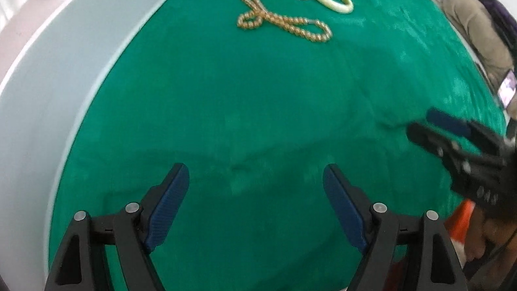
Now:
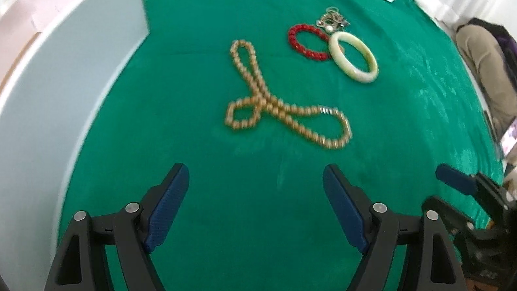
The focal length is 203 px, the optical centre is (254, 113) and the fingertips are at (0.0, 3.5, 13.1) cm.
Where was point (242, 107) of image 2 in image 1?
[249, 17]
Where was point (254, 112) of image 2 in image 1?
[257, 18]
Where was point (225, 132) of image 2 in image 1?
[237, 28]
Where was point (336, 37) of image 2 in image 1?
out of view
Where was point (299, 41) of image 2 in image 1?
out of view
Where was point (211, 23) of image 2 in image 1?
out of view
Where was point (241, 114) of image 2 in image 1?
[248, 19]
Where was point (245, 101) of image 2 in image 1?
[250, 13]
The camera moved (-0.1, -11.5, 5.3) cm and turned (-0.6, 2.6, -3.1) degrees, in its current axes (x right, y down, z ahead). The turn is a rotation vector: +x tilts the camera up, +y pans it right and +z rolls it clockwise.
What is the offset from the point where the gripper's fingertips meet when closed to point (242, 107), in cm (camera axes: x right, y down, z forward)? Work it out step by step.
Match in image 1: (249, 17)
Lens distortion: too large to triangulate
Depth by eye: about 17.4 cm
Right of the camera = (x - centre x) * depth / focal length = (242 - 254) * 17.4 / 203 = -1.0 cm
Down from the camera = (y - centre y) * depth / focal length = (107 - 113) * 17.4 / 203 = -0.5 cm
Offset = (right, down, depth) - fingertips = (-1.0, -0.5, 17.4) - (0.0, 3.5, 13.1) = (-1.0, -4.0, 4.3) cm
Would closing now pinch that exact spot? no
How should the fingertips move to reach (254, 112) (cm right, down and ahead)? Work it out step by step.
Match in image 1: (257, 18)
Lens distortion: too large to triangulate
Depth by eye: about 17.2 cm
Right of the camera = (x - centre x) * depth / focal length = (254 - 254) * 17.2 / 203 = 0.0 cm
Down from the camera = (y - centre y) * depth / focal length = (112 - 113) * 17.2 / 203 = -0.1 cm
Offset = (right, down, depth) - fingertips = (0.0, -0.1, 17.2) - (0.0, 3.5, 13.1) = (0.0, -3.6, 4.1) cm
Would closing now pinch that exact spot? no
